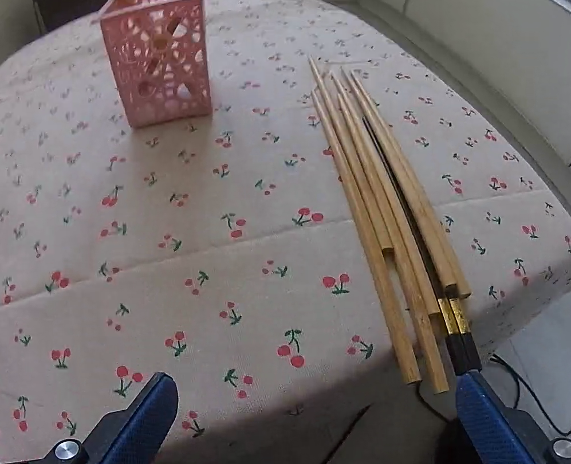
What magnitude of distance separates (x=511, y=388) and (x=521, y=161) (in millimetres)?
323

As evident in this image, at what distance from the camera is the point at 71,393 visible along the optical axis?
137mm

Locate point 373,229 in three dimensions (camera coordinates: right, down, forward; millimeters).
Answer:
(49, -2, 195)

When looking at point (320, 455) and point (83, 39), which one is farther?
point (83, 39)

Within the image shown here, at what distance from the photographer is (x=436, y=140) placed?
258mm

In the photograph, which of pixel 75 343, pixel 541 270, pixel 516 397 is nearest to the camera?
pixel 75 343

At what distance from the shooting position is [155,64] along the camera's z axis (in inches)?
8.54

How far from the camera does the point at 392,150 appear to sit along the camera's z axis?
0.785ft

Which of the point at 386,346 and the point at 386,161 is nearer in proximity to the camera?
the point at 386,346

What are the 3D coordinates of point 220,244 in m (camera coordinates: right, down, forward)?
(-0.035, 0.007, 0.190)

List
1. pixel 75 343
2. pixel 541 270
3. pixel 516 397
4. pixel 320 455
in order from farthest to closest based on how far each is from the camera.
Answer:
pixel 516 397
pixel 320 455
pixel 541 270
pixel 75 343

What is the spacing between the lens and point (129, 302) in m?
0.168

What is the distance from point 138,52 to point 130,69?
0.015m

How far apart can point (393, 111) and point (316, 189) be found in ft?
0.395

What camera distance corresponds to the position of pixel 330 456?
33.7 cm

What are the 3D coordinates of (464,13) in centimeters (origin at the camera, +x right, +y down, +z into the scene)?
(44.1, -59.7, 71.2)

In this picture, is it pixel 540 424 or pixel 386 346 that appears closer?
pixel 386 346

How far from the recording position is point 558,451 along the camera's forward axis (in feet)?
0.163

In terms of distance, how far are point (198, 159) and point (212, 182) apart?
0.026 metres

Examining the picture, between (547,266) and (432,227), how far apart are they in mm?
93

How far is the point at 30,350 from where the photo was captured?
0.148m

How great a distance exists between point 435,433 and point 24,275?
17.50 inches

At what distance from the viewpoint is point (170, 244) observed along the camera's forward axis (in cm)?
19.0
